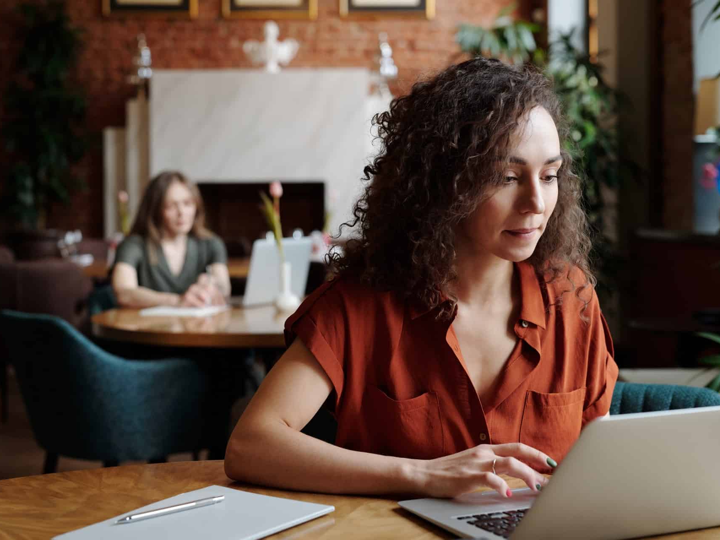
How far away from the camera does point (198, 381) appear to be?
288 centimetres

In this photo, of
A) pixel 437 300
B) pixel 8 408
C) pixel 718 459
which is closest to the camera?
pixel 718 459

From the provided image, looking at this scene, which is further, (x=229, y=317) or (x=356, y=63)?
(x=356, y=63)

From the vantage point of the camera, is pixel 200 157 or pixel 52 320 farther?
pixel 200 157

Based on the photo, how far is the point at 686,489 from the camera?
0.93m

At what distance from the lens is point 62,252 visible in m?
6.64

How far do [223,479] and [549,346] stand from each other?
55 centimetres

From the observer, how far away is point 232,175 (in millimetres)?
8163

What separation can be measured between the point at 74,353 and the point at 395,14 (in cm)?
656

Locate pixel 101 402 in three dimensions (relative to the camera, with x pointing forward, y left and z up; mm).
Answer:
(2713, 797, -410)

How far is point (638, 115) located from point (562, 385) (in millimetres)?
4550

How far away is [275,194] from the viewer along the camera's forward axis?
329 cm

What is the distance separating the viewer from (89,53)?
8.41 meters

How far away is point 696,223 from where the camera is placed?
5.16 meters

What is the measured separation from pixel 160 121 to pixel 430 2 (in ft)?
9.34

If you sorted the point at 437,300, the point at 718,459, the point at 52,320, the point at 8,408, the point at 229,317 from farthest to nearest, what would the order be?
the point at 8,408, the point at 229,317, the point at 52,320, the point at 437,300, the point at 718,459

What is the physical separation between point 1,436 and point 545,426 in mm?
3980

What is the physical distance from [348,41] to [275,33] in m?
0.80

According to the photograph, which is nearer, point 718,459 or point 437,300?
point 718,459

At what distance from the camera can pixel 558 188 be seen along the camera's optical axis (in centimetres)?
154

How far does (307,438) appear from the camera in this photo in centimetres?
119

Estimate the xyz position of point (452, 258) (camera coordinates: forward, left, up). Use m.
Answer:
(1.37, -0.14, 0.02)

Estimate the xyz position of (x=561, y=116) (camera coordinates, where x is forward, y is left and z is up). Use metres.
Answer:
(1.44, -0.33, 0.25)
